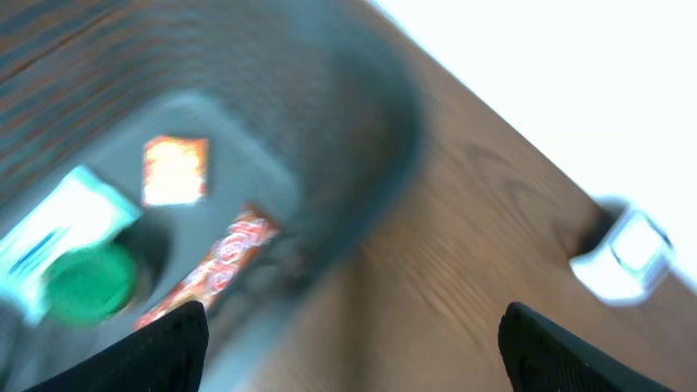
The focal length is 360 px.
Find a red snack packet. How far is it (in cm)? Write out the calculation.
Location: (253, 229)
Edges: (196, 268), (221, 291)
Apparent span = √((221 - 196)² + (291 - 268)²) = 34 px
True span ≈ 3.8 cm
Depth = focal length × true span / apparent span = 360 × 3.8 / 34 = 40.2 cm
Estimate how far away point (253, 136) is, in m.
0.445
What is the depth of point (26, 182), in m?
0.337
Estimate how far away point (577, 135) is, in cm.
55.3
